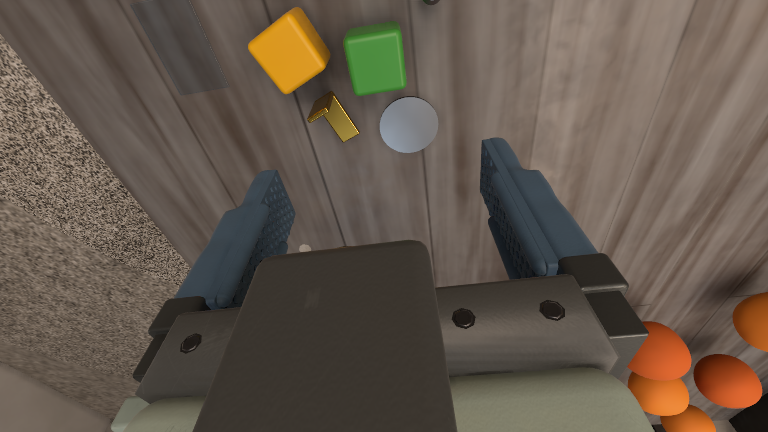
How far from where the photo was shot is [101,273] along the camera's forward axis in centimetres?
177.6

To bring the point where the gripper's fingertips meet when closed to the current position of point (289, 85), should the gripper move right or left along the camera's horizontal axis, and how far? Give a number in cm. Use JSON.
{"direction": "left", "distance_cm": 9.2}

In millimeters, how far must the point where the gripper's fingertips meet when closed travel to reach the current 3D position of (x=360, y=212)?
331

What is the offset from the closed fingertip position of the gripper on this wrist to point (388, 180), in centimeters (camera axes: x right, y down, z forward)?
(0.8, -3.2, 29.3)

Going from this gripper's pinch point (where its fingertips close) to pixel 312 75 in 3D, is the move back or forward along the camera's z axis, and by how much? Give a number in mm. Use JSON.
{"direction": "forward", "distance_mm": 157}

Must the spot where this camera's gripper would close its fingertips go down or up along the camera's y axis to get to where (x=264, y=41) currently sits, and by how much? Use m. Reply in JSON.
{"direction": "up", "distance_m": 0.141}

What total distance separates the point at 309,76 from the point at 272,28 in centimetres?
4.9

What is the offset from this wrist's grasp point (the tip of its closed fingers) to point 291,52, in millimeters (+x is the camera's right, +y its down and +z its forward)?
(-85, -134, 143)

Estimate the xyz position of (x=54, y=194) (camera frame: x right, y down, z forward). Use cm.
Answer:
(-146.8, -9.6, 143.6)

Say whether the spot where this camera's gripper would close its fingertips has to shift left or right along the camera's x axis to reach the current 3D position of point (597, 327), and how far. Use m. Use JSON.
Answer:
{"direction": "right", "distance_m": 0.042}

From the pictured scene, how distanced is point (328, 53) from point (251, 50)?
0.247 feet

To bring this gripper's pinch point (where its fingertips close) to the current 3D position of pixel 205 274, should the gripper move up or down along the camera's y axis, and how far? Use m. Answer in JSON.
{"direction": "down", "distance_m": 0.037}

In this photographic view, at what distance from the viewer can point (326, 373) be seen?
0.040 metres

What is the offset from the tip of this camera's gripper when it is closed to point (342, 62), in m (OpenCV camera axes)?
(-0.044, -0.150, 0.195)

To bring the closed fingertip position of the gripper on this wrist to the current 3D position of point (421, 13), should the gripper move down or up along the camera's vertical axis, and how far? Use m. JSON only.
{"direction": "up", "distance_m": 0.185}

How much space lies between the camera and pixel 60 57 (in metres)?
0.347

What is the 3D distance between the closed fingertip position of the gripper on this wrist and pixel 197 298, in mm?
92

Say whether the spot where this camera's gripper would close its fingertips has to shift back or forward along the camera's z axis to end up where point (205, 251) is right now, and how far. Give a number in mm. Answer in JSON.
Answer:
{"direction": "back", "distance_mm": 45}

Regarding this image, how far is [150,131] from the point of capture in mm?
401

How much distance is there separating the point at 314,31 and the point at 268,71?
0.062 meters
